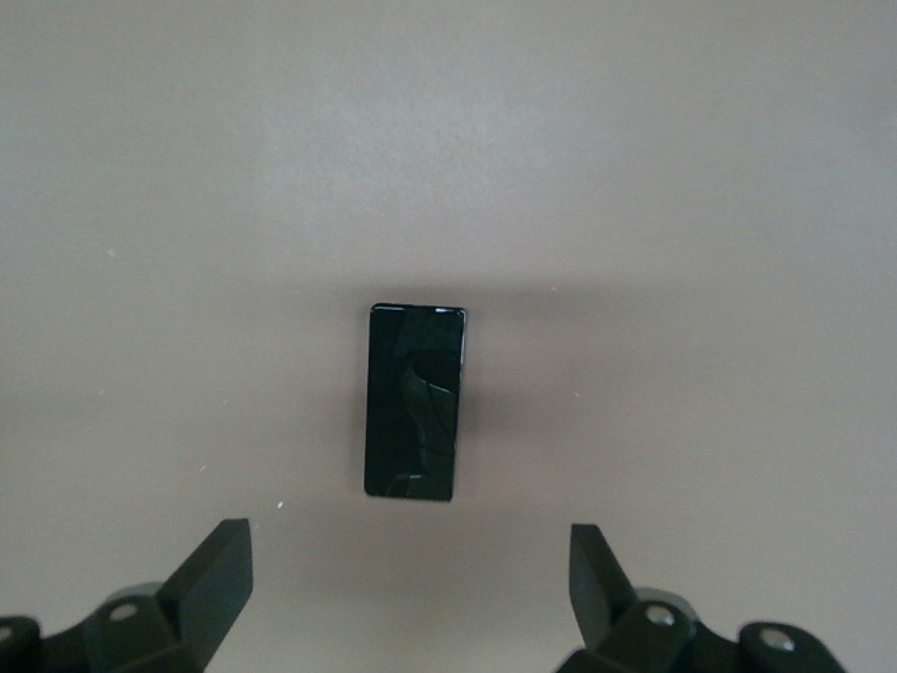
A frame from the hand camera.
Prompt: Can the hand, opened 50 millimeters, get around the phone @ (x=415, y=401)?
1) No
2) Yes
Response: 1

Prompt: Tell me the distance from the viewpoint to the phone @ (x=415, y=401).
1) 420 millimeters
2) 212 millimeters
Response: 1

